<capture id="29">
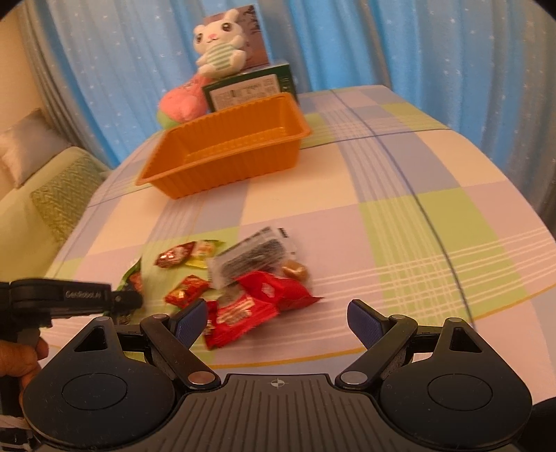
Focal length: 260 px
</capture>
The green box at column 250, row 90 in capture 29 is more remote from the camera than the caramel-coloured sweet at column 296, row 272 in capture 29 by twenty-nine centimetres.
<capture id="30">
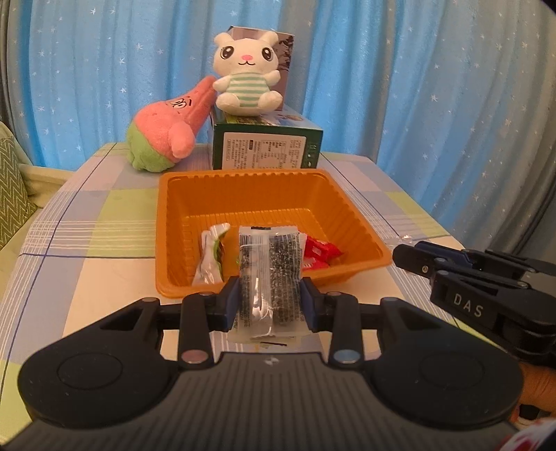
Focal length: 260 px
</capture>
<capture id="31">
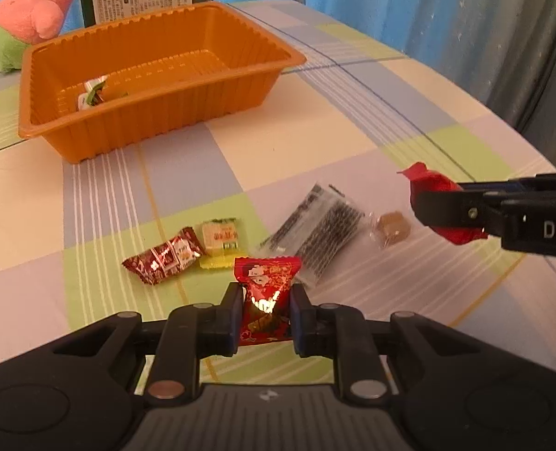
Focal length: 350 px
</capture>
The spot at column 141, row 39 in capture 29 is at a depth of seventy centimetres.
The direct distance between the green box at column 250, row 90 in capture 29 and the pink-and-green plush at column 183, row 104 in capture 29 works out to nineteen centimetres.
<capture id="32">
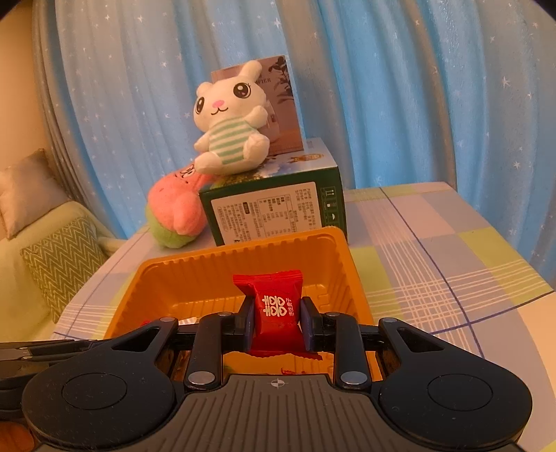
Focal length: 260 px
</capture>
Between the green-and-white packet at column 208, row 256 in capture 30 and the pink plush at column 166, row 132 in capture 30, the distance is twenty-eight centimetres.
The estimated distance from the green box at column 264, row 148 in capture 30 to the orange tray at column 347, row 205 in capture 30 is eighteen centimetres.
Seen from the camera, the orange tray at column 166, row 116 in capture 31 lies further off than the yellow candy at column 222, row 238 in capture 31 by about six centimetres.
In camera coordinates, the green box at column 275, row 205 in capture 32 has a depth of thirty-six centimetres.
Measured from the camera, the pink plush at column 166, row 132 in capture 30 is forty-five centimetres away.
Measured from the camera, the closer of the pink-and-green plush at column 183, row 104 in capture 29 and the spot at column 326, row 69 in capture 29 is the pink-and-green plush at column 183, row 104 in capture 29.
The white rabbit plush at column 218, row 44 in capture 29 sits forty-six centimetres from the camera.
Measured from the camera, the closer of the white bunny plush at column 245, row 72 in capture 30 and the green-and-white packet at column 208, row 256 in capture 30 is the green-and-white packet.
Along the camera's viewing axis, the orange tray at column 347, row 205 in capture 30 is thirty-seven centimetres out.
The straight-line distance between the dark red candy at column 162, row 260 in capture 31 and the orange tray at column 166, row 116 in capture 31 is fifteen centimetres.
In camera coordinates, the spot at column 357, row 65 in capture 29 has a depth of sixty-nine centimetres.
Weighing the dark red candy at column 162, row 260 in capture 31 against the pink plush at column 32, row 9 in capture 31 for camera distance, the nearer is the dark red candy.
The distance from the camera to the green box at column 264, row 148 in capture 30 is forty-five centimetres.
